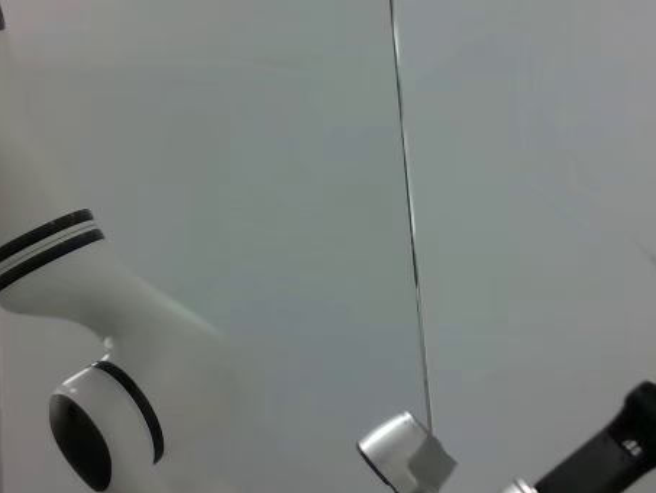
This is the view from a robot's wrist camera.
Operator: Compute the depth of pixel <317, 342> in camera coordinates. Use centimeters. Leave out the unit.
Robot: 87.7
Operator: Compute the norm of the vector from pixel <83, 106> to pixel <608, 19>. Use centimeters. Leave out the unit.
Robot: 54.8
Operator: Taking 50cm as the threshold, is pixel <608, 19> beyond it from the camera?
Robot: yes
Operator: Depth to pixel <396, 77>, please. Use centimeters. Leave out the unit.
Robot: 91.0
Operator: What's the depth to pixel <178, 174>? Use centimeters. Leave out the unit.
Robot: 90.6
Operator: Report the depth value at pixel <175, 155>. Use centimeters. Leave out the unit.
Robot: 90.9
Operator: How distant is pixel <317, 342> from pixel <175, 155>? Use centimeters. Leave out the unit.
Robot: 24.3
